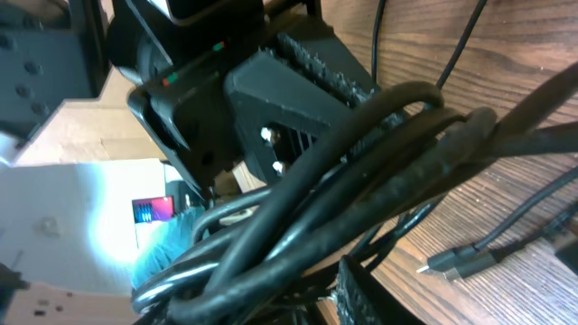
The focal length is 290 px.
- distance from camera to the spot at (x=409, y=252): 249 mm
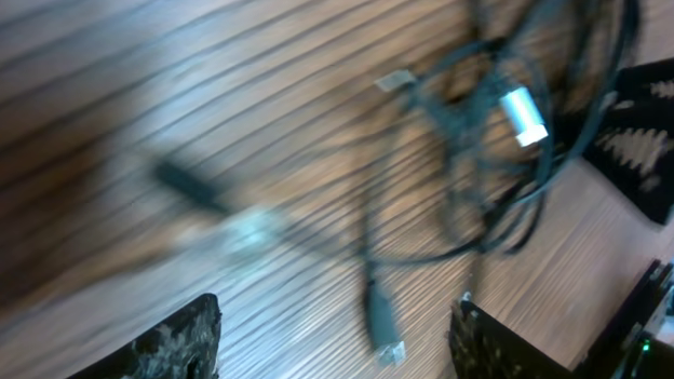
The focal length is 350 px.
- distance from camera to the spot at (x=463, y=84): 165 mm
